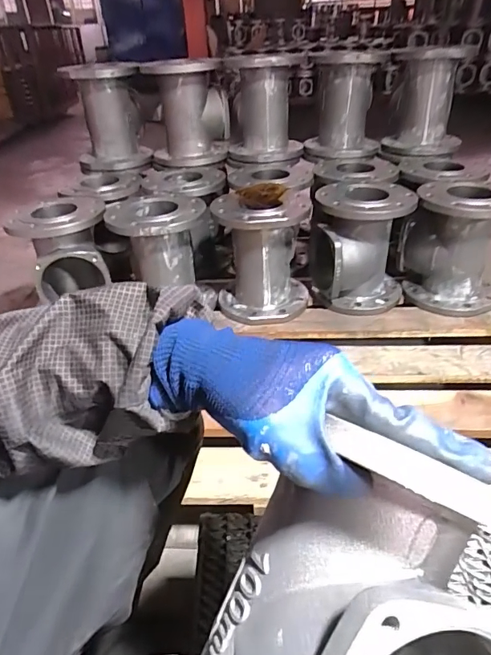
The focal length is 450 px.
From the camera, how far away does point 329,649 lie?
0.21 m

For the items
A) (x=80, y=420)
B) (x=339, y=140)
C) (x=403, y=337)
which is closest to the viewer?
(x=80, y=420)

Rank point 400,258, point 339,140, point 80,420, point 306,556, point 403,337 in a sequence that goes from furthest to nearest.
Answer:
point 339,140 → point 400,258 → point 403,337 → point 80,420 → point 306,556

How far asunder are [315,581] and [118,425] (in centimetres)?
14.8

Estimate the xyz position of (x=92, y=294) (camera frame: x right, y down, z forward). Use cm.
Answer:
(-9.8, -2.1, 28.9)

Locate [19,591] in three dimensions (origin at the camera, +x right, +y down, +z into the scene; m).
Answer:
(-0.148, 0.173, 0.293)

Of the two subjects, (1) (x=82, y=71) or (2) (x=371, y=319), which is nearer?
(2) (x=371, y=319)

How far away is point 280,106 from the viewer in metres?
1.22

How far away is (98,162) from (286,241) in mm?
650

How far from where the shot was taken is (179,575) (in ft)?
2.35

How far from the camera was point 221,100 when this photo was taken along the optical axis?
121.3 centimetres

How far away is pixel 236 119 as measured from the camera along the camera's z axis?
1.28m

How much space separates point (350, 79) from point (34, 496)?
1.15 meters

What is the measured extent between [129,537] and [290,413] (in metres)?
0.19

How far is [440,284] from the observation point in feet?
3.35

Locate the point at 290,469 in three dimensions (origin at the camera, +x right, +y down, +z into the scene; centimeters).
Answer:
(2.4, 7.5, 23.8)

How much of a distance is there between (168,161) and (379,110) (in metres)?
0.59

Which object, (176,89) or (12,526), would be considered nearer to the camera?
(12,526)

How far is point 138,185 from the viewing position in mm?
1154

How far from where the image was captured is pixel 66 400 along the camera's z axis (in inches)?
11.28

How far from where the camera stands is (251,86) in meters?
1.20

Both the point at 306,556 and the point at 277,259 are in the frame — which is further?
the point at 277,259

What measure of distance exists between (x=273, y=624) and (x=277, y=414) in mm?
128
